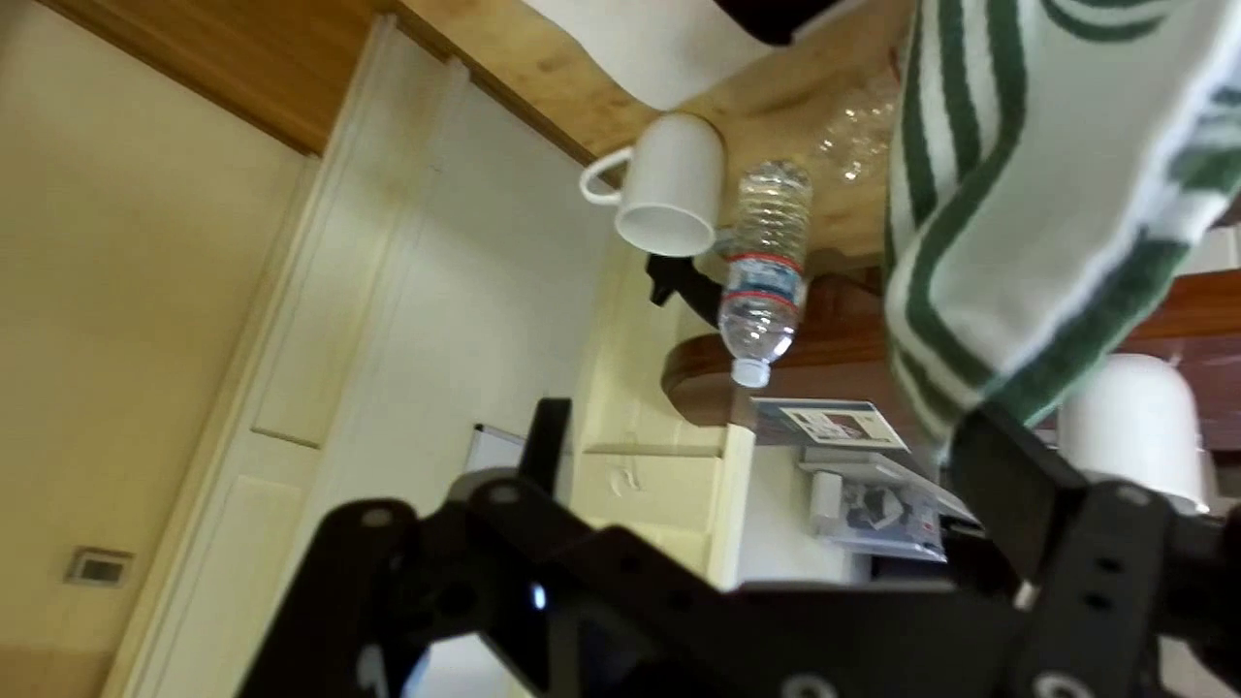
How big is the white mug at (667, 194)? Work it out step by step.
Actual size ~ 11.0 cm
Edges: (615, 230), (724, 156)
Size in the image = sqrt((724 - 615)**2 + (230 - 156)**2) = 132 px
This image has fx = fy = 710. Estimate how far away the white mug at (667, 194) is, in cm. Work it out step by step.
Distance = focal length * actual size / size in the image = 710 * 11.0 / 132 = 59.2 cm
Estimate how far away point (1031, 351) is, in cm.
14.8
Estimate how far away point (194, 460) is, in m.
1.98
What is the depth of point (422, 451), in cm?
171.2
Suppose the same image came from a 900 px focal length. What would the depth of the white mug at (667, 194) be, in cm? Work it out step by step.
Distance = focal length * actual size / size in the image = 900 * 11.0 / 132 = 75.0 cm
